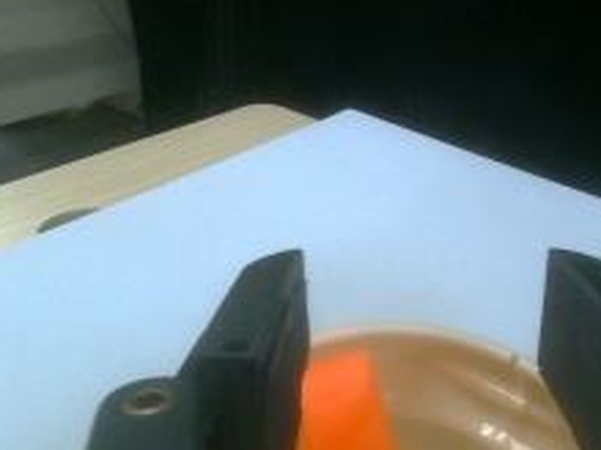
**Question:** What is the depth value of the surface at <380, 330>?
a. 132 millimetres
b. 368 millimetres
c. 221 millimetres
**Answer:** a.

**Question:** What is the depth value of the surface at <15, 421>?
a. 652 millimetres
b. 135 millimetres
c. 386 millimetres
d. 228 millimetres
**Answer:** d.

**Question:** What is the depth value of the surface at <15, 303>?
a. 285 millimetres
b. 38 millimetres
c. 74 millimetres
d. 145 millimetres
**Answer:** a.

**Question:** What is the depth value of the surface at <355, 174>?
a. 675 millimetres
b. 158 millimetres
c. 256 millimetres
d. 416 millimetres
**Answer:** d.

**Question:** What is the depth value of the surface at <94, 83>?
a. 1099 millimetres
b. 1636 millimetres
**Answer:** b.

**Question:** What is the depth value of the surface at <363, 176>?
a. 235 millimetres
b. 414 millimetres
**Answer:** b.

